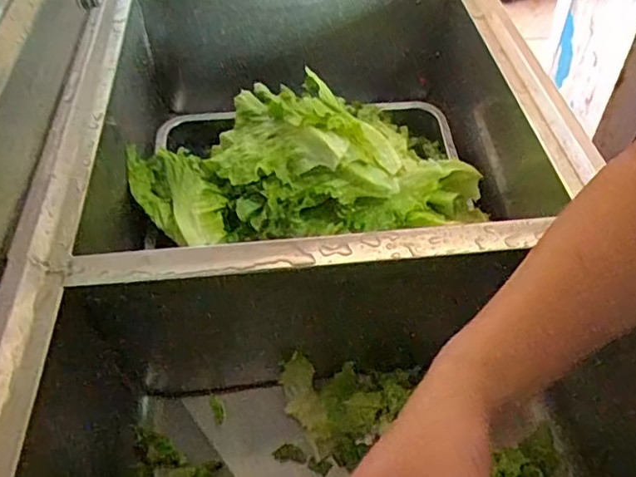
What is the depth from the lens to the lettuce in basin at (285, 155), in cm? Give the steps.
Opposite edges: (132, 197), (477, 169)
True size across the view ≈ 39.4 cm
Size in the image = sqrt((477 - 132)^2 + (197 - 169)^2) = 346 px
Focal length ≈ 580 px
Depth = focal length * true size / size in the image = 580 * 39.4 / 346 = 66.0 cm
